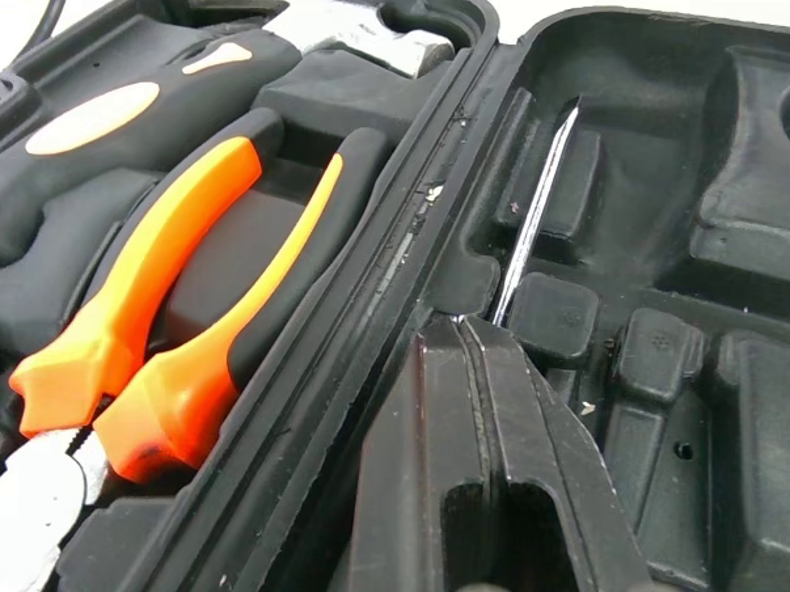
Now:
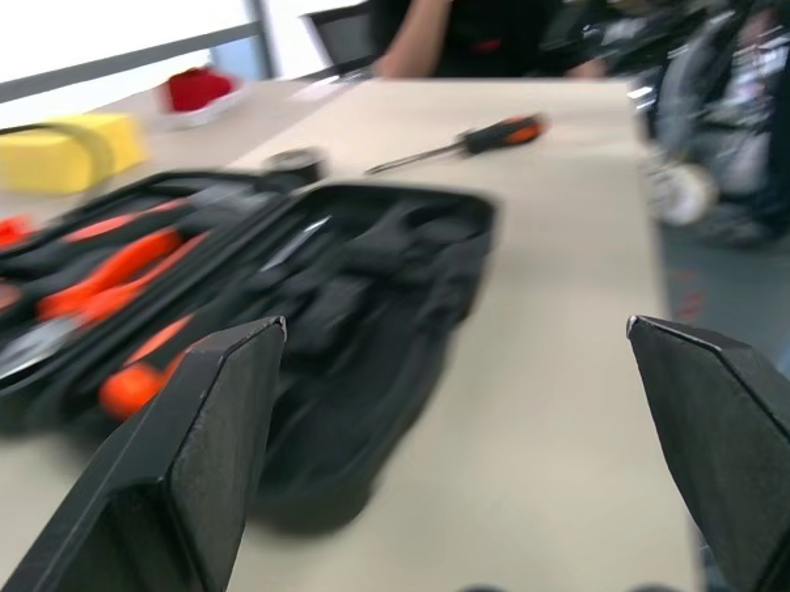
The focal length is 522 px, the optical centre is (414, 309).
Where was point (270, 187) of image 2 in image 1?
[424, 14]
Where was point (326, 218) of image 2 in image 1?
[576, 103]
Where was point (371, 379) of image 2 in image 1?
out of view
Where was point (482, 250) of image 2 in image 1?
out of view
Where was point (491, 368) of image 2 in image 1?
out of view
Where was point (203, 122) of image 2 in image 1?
out of view
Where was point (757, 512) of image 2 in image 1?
on the gripper
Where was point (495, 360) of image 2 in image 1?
out of view
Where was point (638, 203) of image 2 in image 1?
out of view
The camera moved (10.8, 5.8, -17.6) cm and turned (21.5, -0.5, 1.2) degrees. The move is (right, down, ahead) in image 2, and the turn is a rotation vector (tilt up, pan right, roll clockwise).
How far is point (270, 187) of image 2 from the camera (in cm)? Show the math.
Same point in image 1: (424, 14)
Lens distortion: small
Without the rotation = (424, 14) rotated by (-21.5, 0.5, -1.2) degrees = (424, 236)
Shift in x = 424 - 270 = 154 px
Pixels from centre = 424 - 414 = 10 px
Depth = (focal length * move right - pixels from centre * move ahead) / shift = (522 * 10.8 - 10 * (-17.6)) / 154 = (5637.6 - (-176)) / 154 = 5813.6 / 154 = 37.8 cm
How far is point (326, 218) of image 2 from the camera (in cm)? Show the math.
Same point in image 1: (576, 103)
Lens distortion: small
Without the rotation = (576, 103) rotated by (-21.5, 0.5, -1.2) degrees = (567, 305)
Shift in x = 567 - 326 = 241 px
Pixels from centre = 567 - 414 = 153 px
Depth = (focal length * move right - pixels from centre * move ahead) / shift = (522 * 10.8 - 153 * (-17.6)) / 241 = (5637.6 - (-2692.8)) / 241 = 8330.4 / 241 = 34.6 cm
